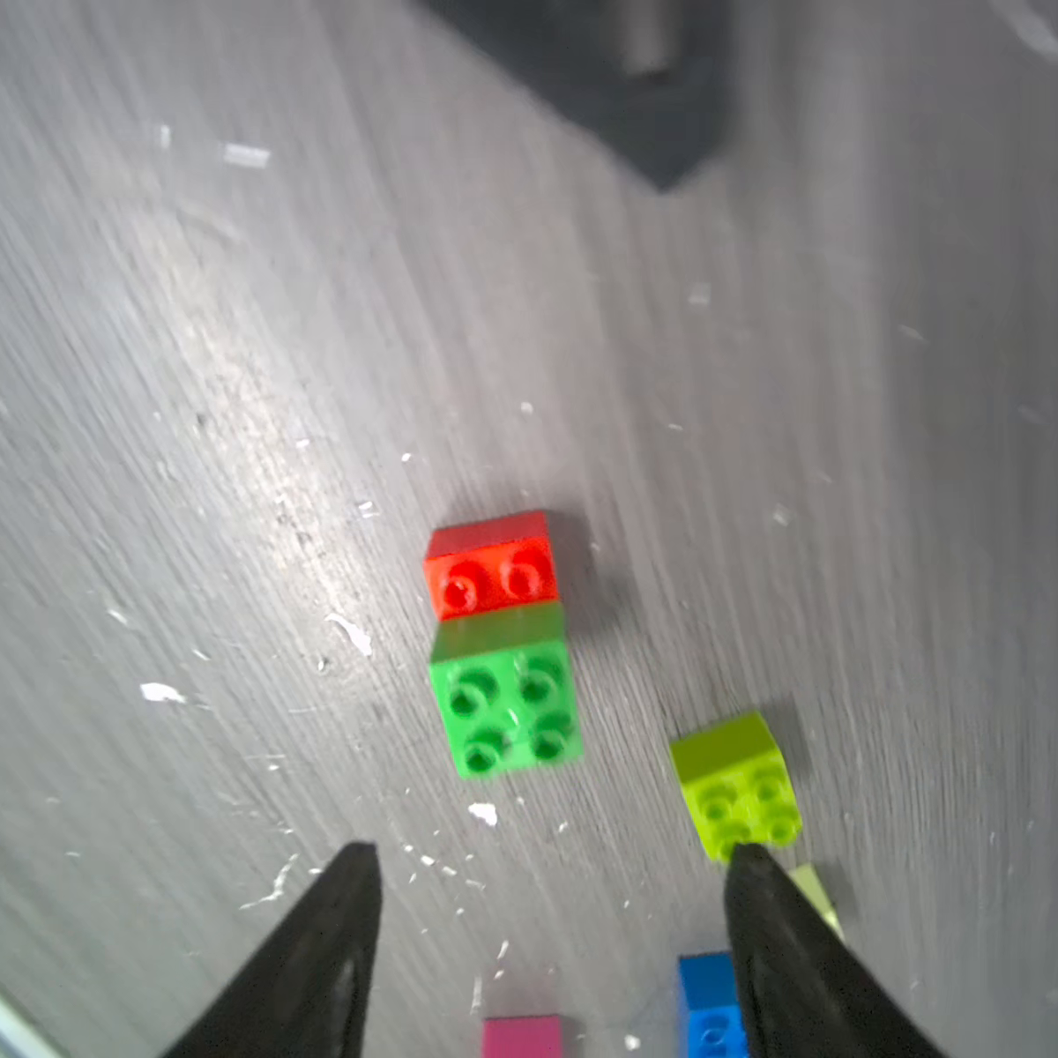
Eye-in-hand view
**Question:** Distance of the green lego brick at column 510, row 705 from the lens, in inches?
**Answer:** 5.6

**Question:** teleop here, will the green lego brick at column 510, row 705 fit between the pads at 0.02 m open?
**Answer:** no

